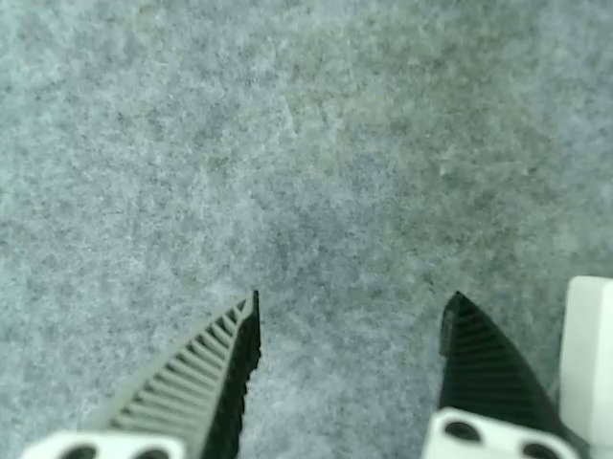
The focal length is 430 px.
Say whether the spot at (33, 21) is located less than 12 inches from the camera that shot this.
yes

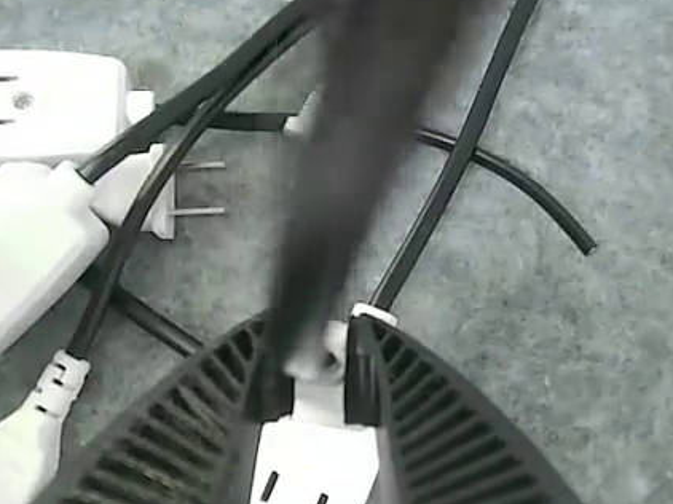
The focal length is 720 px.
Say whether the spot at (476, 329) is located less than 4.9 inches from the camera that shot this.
no

